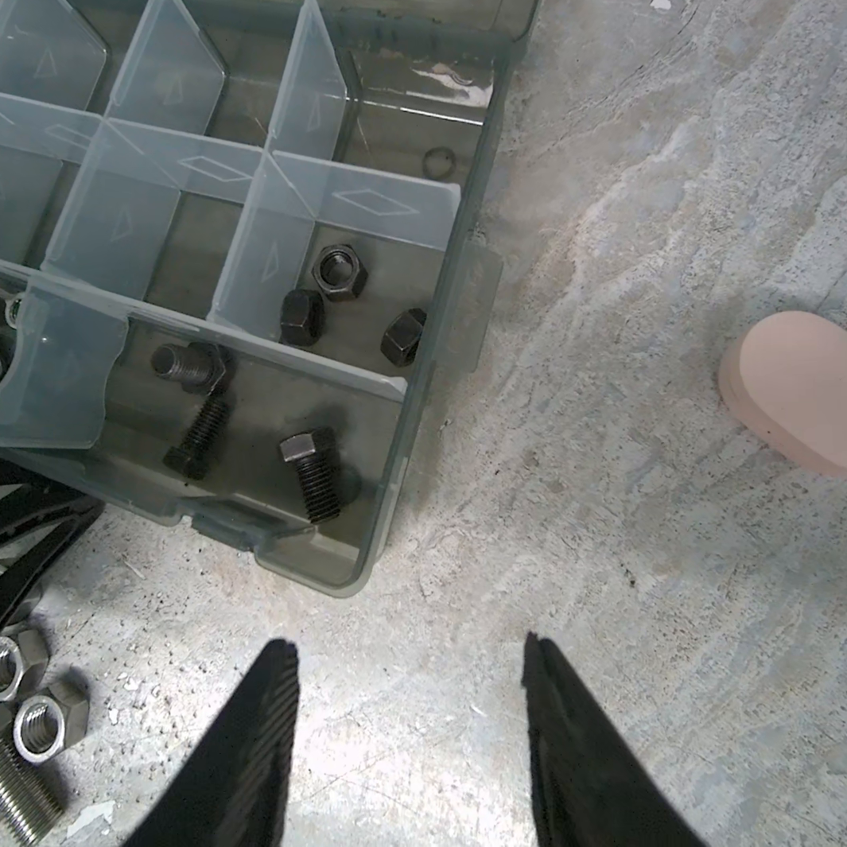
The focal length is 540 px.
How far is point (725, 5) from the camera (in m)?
0.242
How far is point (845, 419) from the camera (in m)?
0.177
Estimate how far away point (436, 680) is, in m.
0.205
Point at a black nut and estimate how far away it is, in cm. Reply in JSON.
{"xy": [402, 335], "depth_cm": 21.1}
